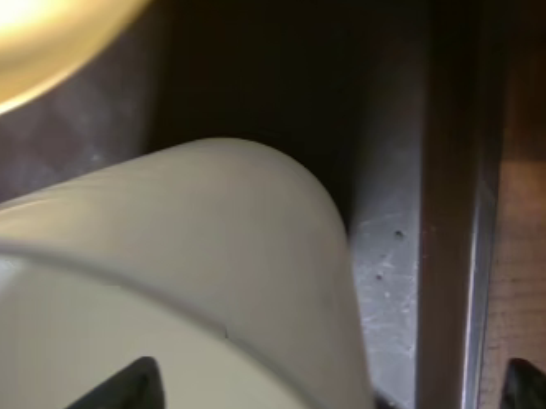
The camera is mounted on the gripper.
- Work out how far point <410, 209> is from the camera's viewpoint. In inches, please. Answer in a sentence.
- It's roughly 5.1 inches from the lens.
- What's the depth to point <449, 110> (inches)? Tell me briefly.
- Somewhere near 4.7 inches.
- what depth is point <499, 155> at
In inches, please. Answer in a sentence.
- Its depth is about 4.8 inches.
